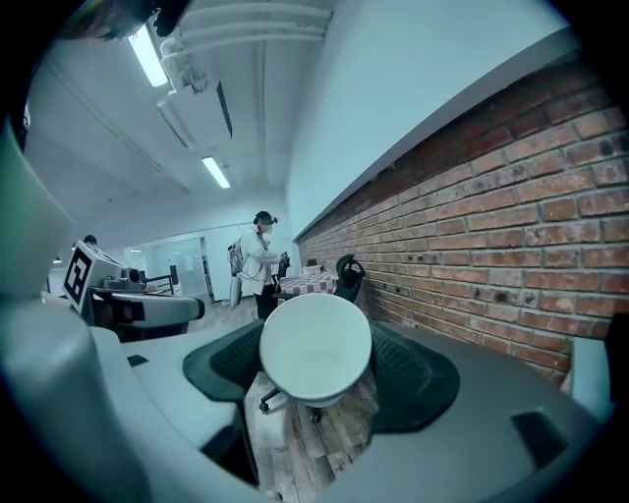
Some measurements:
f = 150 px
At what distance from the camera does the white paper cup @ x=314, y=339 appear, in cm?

approx. 8 centimetres

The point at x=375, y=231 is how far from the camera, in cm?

approx. 87 centimetres

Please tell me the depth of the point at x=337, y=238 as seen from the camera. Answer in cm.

approx. 145 centimetres

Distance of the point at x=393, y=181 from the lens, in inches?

approx. 26 inches

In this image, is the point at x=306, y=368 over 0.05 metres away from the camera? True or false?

true

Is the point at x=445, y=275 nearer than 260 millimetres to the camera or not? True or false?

false

